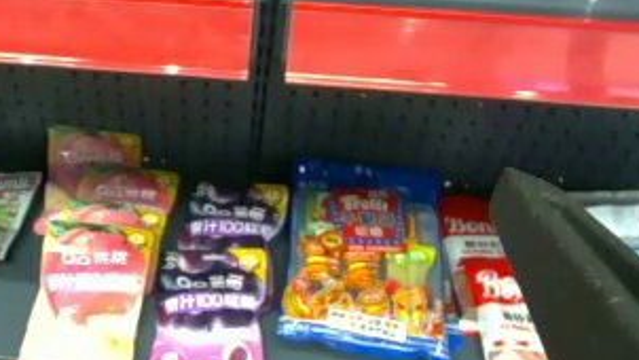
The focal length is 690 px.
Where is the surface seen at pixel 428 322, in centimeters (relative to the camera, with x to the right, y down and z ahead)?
(10.0, 13.7, 68.1)

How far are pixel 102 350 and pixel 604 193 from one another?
1.829 ft

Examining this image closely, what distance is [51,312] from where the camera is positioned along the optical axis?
0.634 metres

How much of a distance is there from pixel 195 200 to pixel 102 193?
0.343 ft

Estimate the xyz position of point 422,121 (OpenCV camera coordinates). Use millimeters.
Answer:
(106, -61, 785)

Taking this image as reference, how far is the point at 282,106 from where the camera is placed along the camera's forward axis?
0.760 meters

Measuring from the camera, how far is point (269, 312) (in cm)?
68.3

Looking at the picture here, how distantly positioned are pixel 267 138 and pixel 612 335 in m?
0.698

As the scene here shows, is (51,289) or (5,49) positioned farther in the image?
(51,289)

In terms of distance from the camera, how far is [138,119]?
762mm

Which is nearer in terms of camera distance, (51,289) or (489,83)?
(489,83)

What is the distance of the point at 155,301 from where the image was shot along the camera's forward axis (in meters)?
0.670

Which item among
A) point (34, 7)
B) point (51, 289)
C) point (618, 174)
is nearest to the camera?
point (34, 7)

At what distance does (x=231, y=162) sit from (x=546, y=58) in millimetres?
499

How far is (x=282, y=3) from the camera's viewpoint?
351 mm

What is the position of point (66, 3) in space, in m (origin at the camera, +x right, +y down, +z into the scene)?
(-0.128, -0.091, 0.337)

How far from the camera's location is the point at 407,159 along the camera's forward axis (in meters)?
0.824

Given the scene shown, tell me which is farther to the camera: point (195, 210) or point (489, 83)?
point (195, 210)

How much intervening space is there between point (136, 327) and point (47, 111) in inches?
11.00

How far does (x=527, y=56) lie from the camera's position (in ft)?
1.181

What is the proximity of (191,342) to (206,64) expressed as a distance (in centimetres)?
36.4

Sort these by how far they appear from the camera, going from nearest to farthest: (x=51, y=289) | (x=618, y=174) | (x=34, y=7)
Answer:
(x=34, y=7) < (x=51, y=289) < (x=618, y=174)

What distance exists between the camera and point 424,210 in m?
0.776
